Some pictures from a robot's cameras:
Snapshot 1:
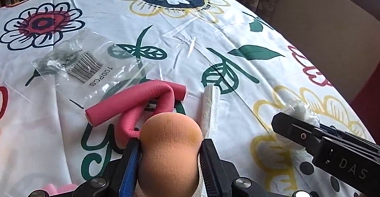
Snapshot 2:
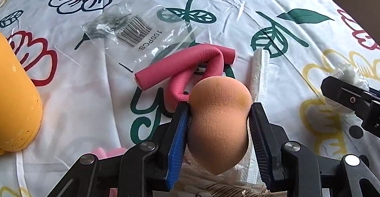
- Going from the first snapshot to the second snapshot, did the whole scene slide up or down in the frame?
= up
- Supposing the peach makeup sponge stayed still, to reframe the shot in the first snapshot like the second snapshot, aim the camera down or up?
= down
